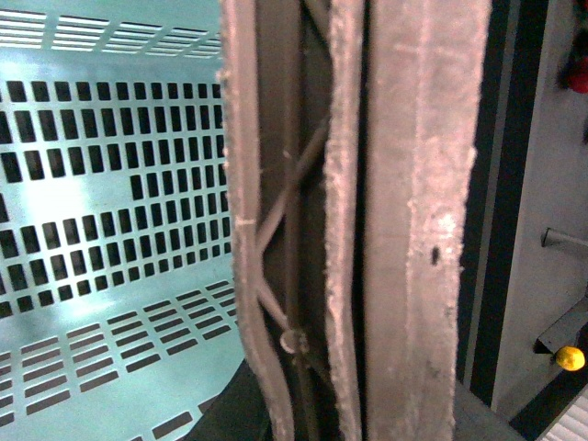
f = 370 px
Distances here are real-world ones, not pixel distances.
Q1. Calculate the distance from point column 152, row 128 to point column 73, row 62. Use a full sentence.
A1. A straight line from point column 152, row 128 to point column 73, row 62 would be 7.0 centimetres long.

Q2. What's the camera's distance to point column 164, row 75? Use a full sentence.
A2. The distance between the lens and point column 164, row 75 is 29.0 centimetres.

Q3. Check the photo: how much farther is point column 186, row 161 than point column 73, row 62? Use a full sentence.
A3. From the camera, point column 186, row 161 is more distant than point column 73, row 62 by 7.5 centimetres.

Q4. What's the depth to point column 152, row 128? Use a full sentence.
A4. In camera coordinates, point column 152, row 128 has a depth of 30.1 centimetres.

Q5. How far is point column 186, row 161 to point column 118, row 244? Use a full sentence.
A5. In the real scene, point column 186, row 161 and point column 118, row 244 are separated by 9.2 centimetres, point to point.

Q6. Distance from camera to point column 199, row 94: does it exceed 10 centimetres?
A6. yes

Q7. Compute the depth of point column 118, row 244 in camera coordinates. Use a full sentence.
A7. Point column 118, row 244 appears at a camera distance of 30.8 centimetres.

Q8. Find the distance between point column 121, row 168 and the camera. Use a full sentence.
A8. The distance between the lens and point column 121, row 168 is 29.4 centimetres.

